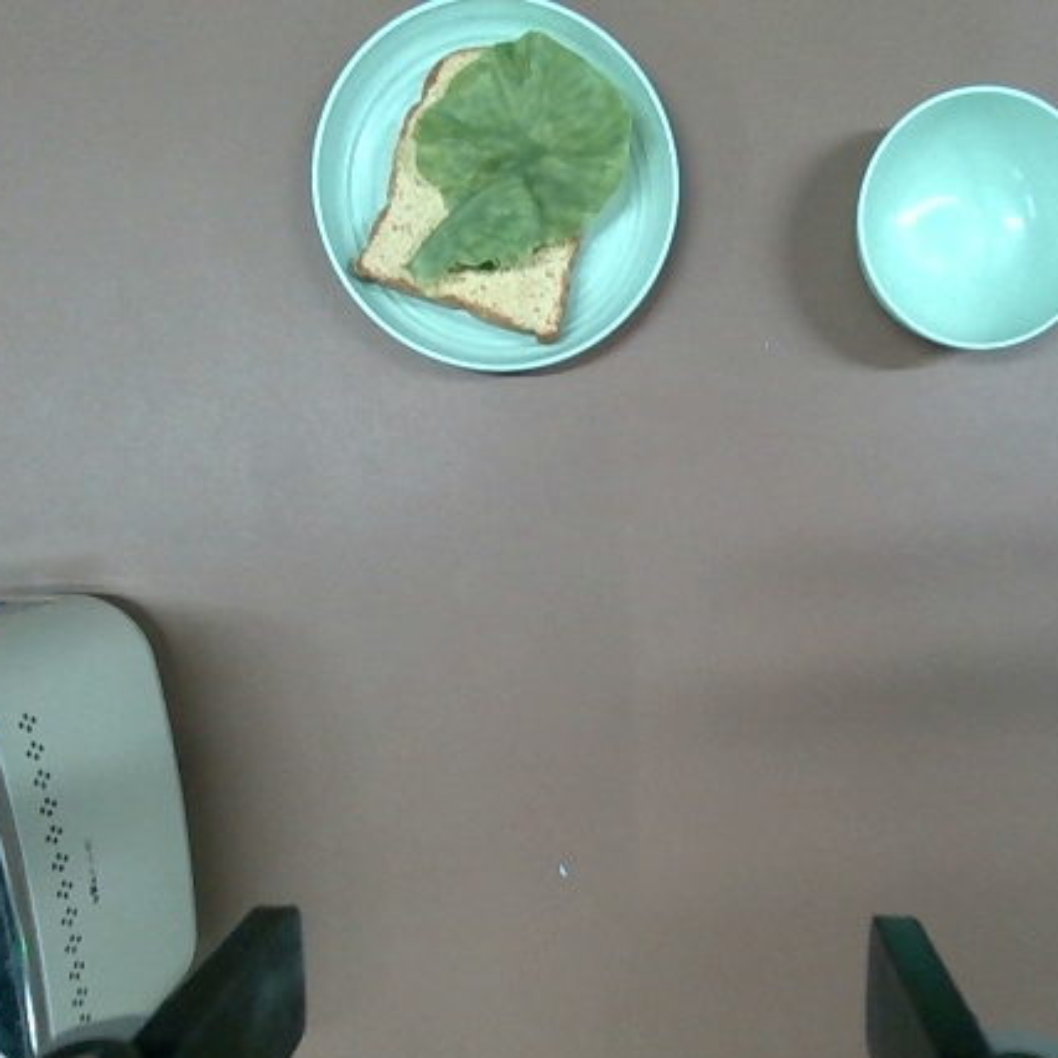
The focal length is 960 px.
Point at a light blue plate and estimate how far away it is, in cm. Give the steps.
Position in the image: (625, 249)
Edges: (313, 185), (680, 185)
Apparent size = 680 - 313 = 367 px
Physical size ≈ 20.2 cm
Depth = focal length * physical size / apparent size = 960 * 20.2 / 367 = 52.8 cm
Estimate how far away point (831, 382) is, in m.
0.566
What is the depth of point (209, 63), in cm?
53.1
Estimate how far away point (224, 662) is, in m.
0.571
